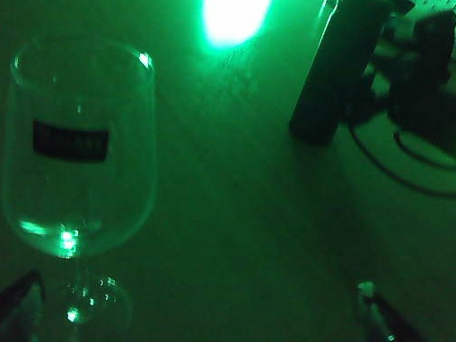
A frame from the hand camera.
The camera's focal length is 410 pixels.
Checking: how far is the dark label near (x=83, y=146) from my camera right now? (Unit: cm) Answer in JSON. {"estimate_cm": 16.5}
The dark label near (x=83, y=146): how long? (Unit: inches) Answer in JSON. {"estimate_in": 1.1}
